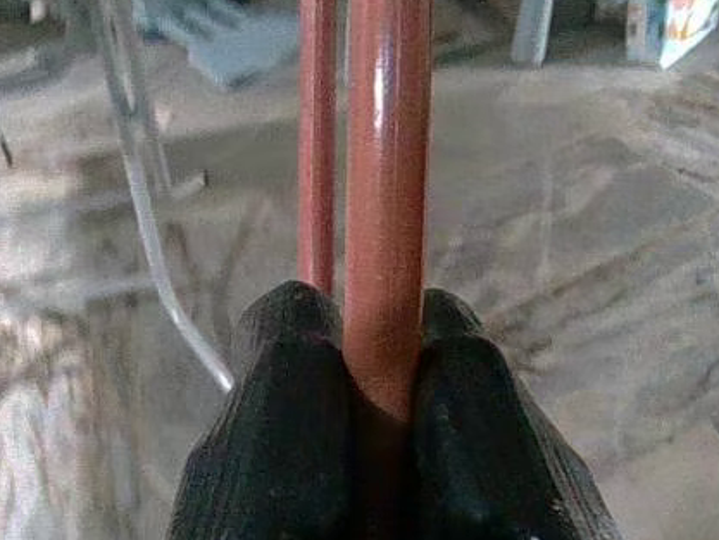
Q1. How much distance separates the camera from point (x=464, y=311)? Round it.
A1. 8 centimetres

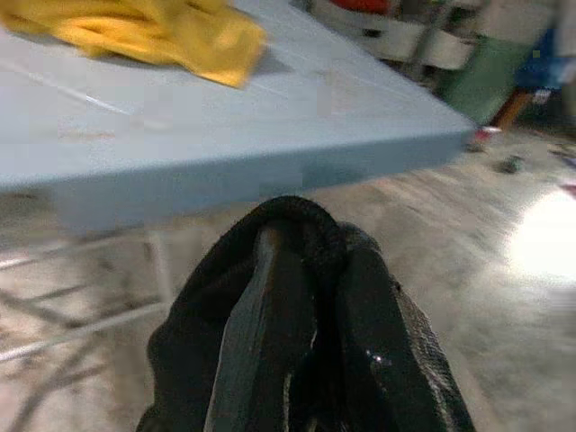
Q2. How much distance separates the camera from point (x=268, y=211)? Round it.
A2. 10 centimetres

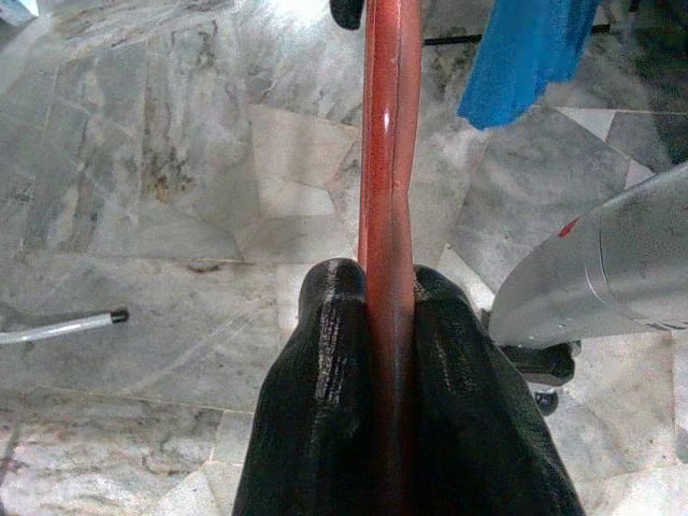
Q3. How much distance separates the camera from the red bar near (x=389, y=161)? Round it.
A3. 8 centimetres

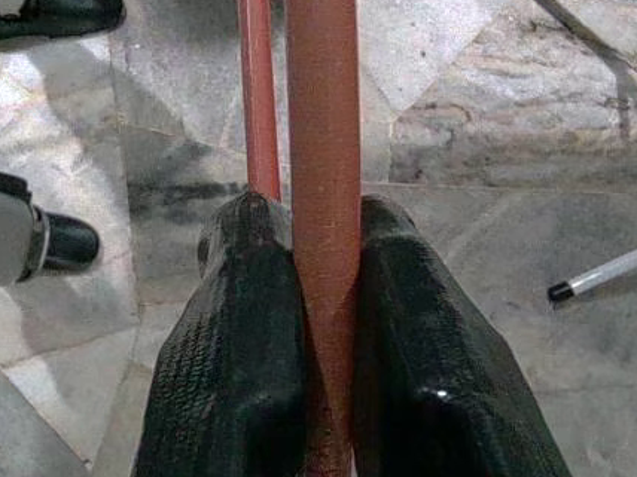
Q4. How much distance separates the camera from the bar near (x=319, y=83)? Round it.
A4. 7 centimetres

